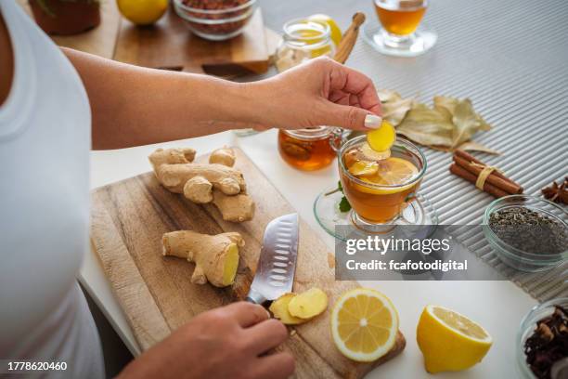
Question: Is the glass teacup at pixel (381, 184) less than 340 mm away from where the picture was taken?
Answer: No.

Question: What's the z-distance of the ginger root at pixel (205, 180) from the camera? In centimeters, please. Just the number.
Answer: 79.2

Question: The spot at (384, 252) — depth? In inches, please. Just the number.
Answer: 30.3

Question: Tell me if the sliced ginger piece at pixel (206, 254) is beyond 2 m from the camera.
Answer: No.

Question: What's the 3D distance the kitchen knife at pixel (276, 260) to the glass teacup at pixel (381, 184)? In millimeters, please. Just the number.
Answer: 127

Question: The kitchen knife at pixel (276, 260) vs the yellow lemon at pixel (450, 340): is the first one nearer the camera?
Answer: No.

